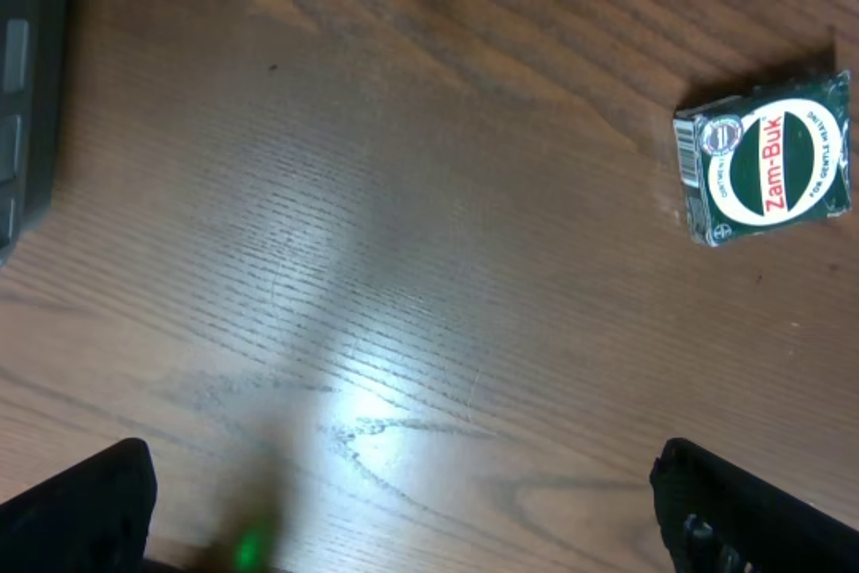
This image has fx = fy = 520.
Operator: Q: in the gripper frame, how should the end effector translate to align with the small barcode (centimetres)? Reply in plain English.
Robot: Lining the jaws up with the small barcode requires a translation of 13.1 cm right and 3.5 cm up.
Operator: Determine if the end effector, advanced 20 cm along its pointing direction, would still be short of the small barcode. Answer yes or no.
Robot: no
